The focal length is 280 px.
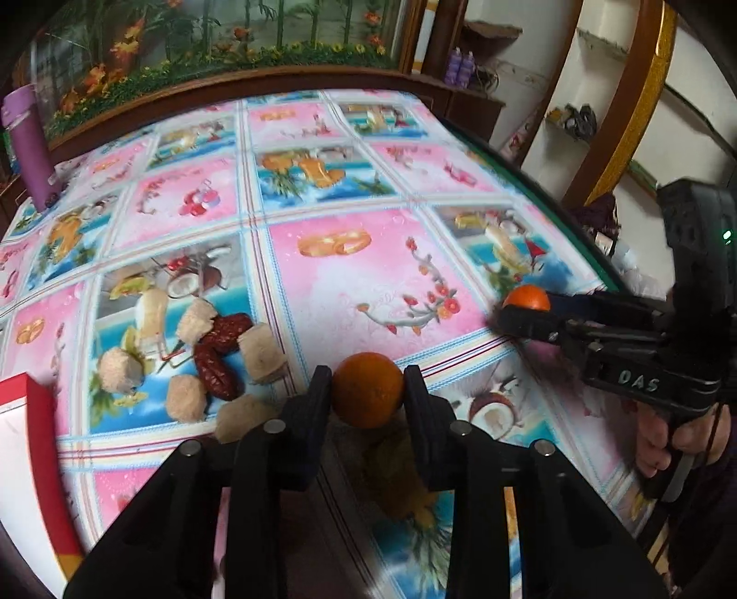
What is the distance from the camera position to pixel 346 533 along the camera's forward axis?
0.10 meters

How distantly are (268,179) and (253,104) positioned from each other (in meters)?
0.25

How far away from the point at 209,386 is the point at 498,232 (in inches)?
10.33

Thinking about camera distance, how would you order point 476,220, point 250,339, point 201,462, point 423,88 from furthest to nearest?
point 423,88 > point 476,220 > point 250,339 > point 201,462

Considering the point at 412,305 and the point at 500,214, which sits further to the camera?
the point at 500,214

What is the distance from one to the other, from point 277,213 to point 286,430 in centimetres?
17.9

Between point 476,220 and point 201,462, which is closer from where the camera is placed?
point 201,462

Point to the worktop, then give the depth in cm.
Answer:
(369, 257), 19.5 cm

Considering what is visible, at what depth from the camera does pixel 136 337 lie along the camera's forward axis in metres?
0.13

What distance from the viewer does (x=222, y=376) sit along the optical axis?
4.60 inches

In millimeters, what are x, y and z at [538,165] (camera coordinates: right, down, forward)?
(811, -649, 1028)

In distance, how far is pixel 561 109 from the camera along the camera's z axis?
0.75 metres

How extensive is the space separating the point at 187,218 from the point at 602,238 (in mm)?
1294

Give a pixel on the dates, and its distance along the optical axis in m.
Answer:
[216, 372], 0.117 m

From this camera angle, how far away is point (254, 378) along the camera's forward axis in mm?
115

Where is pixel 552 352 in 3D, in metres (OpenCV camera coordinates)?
(0.136, 0.035, 0.171)

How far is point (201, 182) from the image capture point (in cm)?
22.8

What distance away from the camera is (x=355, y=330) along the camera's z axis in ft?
0.52

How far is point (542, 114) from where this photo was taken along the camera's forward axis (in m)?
0.83
